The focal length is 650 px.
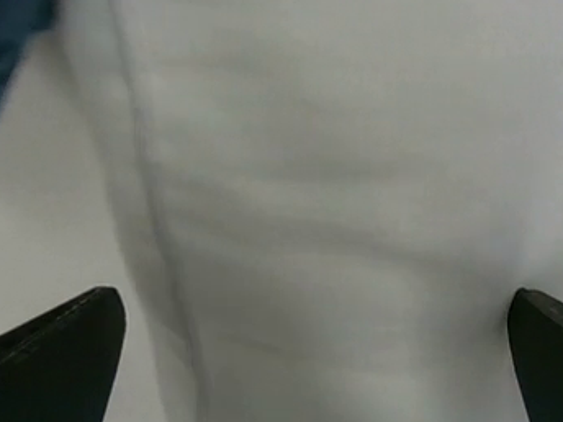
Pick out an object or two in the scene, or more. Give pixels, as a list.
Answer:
- white pillow (369, 180)

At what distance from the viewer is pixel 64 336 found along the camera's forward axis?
4.65 inches

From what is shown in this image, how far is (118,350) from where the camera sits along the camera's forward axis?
5.82 inches

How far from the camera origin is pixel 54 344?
11.4cm

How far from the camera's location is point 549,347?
118 mm

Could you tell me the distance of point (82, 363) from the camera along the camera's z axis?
127mm
